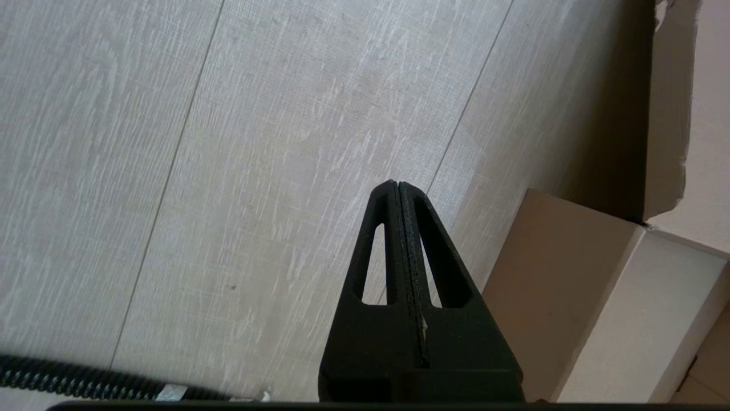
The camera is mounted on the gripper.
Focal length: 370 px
what's the gap in depth from the spot at pixel (239, 389) to the spot at pixel (643, 370)
Round it. Depth difference is 4 in.
is the spot at pixel (530, 277) behind the spot at pixel (637, 369) depth-wise No.
What's the camera depth reading for the spot at pixel (242, 345)? Round it. That's 13 in.
